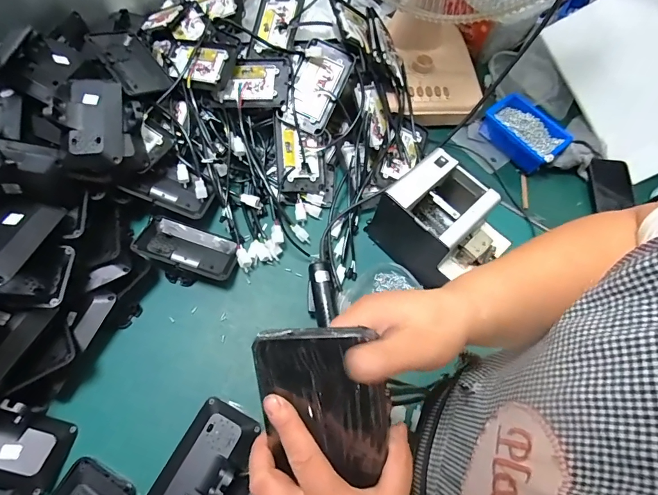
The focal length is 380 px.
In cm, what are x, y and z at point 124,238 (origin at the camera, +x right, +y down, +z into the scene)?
(-33.5, -1.5, 62.0)

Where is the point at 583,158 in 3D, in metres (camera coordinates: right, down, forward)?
(0.492, -0.172, 0.741)

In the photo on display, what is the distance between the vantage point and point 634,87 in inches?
30.86

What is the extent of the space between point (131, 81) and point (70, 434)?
57.5cm

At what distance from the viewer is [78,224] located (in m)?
0.55

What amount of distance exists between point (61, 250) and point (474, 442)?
0.56 m

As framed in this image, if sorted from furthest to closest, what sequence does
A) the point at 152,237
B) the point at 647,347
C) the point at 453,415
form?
the point at 152,237 > the point at 453,415 > the point at 647,347

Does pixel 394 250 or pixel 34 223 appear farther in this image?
pixel 394 250

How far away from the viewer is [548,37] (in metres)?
0.78

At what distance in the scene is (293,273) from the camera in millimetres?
641

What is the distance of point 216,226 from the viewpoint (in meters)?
0.65

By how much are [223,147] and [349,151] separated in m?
0.24

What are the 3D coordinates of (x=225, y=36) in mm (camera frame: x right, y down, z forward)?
(-199, -403, 729)

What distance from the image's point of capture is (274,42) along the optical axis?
0.72 metres

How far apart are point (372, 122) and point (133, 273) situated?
1.617 feet

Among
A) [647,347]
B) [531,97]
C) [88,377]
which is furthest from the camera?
[531,97]

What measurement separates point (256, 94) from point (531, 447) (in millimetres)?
640

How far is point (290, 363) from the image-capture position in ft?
0.85

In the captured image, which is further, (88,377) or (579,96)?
(579,96)

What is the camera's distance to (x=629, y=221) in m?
0.34

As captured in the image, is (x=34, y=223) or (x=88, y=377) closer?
(x=34, y=223)

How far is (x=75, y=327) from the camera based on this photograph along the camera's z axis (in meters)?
0.54

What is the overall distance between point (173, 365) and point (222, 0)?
0.70 m
